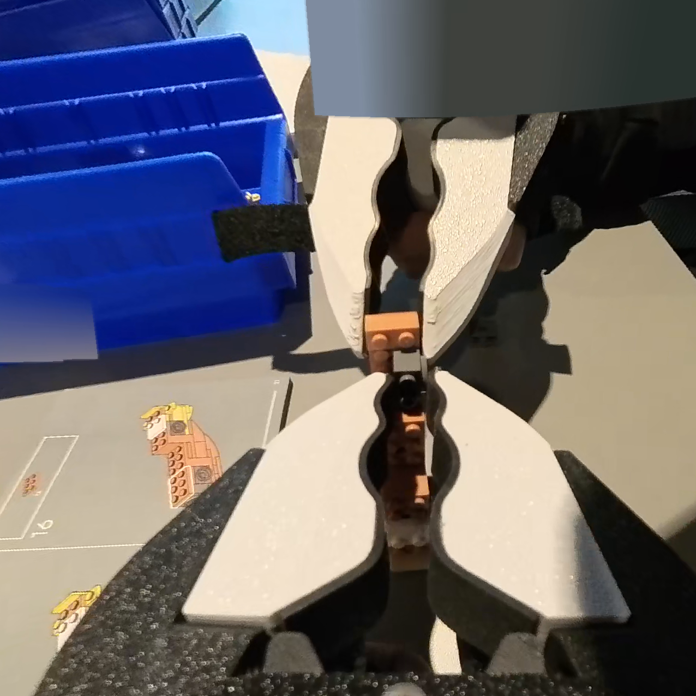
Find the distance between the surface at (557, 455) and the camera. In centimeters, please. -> Roughly 8.5 centimeters.
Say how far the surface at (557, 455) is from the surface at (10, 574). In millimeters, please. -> About 221 millimeters apart.
